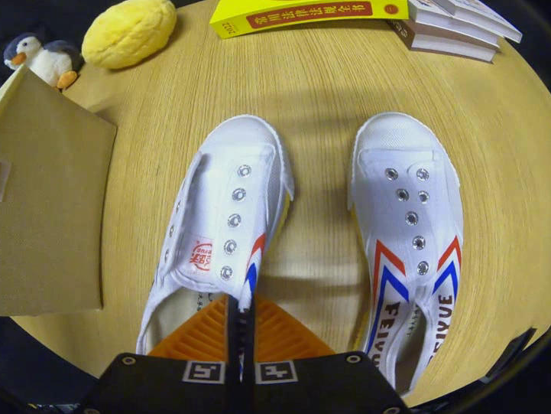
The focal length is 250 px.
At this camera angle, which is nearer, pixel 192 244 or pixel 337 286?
pixel 192 244

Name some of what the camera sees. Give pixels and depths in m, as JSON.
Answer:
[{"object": "pale wood-grain counter", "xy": [325, 84], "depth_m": 0.230}, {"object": "woven-cloth storage box", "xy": [39, 206], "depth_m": 0.154}]

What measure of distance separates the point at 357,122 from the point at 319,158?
0.183 ft

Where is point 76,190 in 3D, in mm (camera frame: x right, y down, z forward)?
(-211, -17, 207)

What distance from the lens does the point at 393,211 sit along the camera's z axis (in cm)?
14.7

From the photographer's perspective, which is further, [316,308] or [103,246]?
[103,246]

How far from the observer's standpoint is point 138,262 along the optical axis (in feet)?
0.756

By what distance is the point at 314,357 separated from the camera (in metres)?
0.075

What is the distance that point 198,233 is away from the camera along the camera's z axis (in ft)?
0.523

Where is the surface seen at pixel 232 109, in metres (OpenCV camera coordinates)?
(-0.043, -0.118, 0.246)

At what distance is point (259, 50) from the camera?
0.261 m

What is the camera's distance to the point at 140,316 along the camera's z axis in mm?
217

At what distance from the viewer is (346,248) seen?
19.2cm

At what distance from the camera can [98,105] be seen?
303 millimetres

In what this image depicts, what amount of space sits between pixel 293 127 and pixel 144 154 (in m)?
0.175

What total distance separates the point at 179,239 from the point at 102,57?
0.351 metres

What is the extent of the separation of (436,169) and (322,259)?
0.116 m

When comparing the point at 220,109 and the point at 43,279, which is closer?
the point at 43,279
